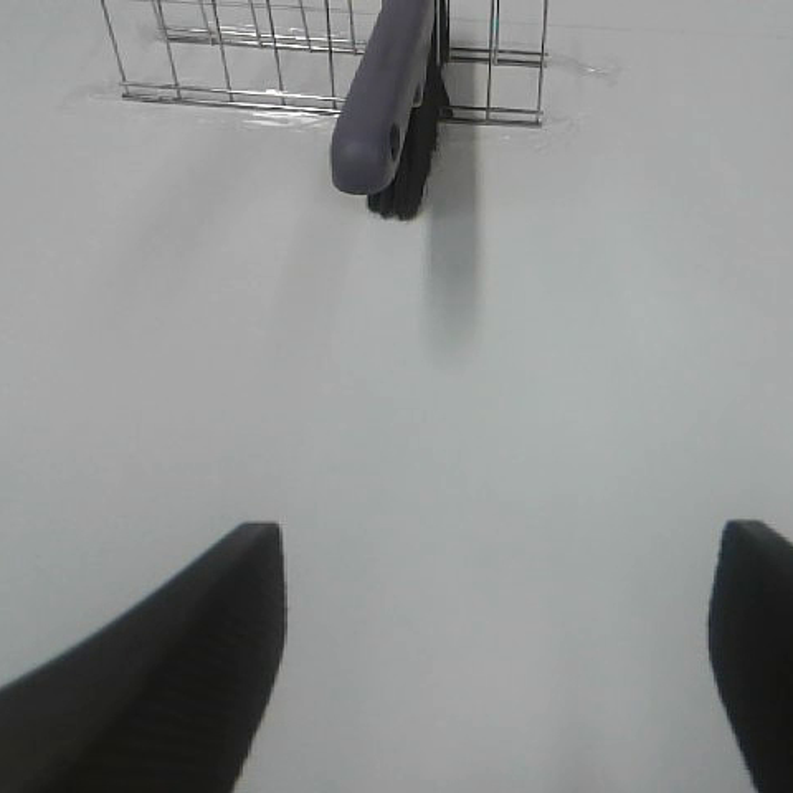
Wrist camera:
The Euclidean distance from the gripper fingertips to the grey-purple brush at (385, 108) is 29.1 centimetres.
